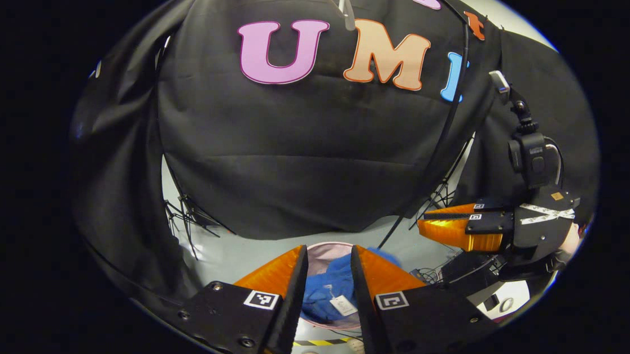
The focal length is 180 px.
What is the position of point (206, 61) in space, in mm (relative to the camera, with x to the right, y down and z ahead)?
(-333, -375, 350)

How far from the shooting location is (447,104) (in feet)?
1.598

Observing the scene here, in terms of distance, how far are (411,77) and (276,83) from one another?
1.363 ft

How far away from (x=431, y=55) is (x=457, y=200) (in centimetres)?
77.7

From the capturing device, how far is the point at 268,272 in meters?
0.100

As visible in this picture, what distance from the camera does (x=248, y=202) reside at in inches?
26.08

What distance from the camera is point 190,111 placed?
1.443 ft

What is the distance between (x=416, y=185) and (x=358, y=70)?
25.95 inches

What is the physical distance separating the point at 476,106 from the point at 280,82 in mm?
815

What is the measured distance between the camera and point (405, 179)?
2.434 ft

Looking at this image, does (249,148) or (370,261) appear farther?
(249,148)

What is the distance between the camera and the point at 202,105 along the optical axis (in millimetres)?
438

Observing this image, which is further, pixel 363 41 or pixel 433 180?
pixel 433 180

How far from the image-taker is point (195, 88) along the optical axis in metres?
0.401

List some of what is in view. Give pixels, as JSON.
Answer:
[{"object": "hamper", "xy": [323, 252]}]

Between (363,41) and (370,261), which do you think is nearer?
(370,261)

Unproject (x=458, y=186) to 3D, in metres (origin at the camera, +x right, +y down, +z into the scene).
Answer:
(0.699, 0.062, 0.685)

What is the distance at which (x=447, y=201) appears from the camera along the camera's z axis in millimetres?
767
